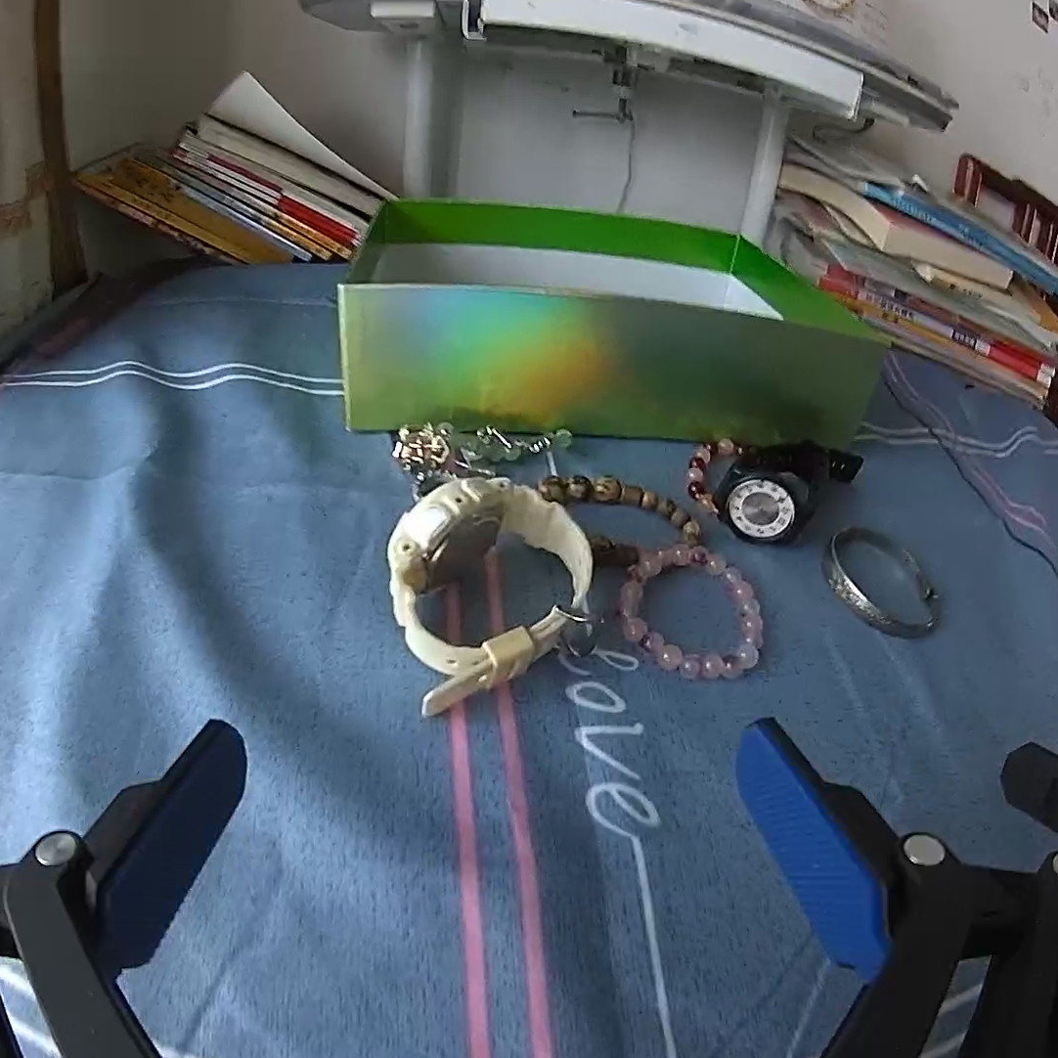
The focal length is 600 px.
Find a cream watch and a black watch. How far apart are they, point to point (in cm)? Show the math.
Cream watch: pixel (464, 516), depth: about 18.3 cm
Black watch: pixel (769, 494), depth: about 22.1 cm
Offset in the image plane: about 11.9 cm
Depth offset = 22.1 - 18.3 = 3.8 cm
Straight-line distance = sqrt(offset in the image plane^2 + depth offset^2) = sqrt(11.9^2 + 3.8^2) = 12.5 cm
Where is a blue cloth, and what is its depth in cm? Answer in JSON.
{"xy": [507, 952], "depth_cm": 12.0}
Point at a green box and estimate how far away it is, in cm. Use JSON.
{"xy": [518, 317], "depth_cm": 23.8}
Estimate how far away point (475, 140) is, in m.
0.515
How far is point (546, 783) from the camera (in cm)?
15.6
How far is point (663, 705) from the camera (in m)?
0.177
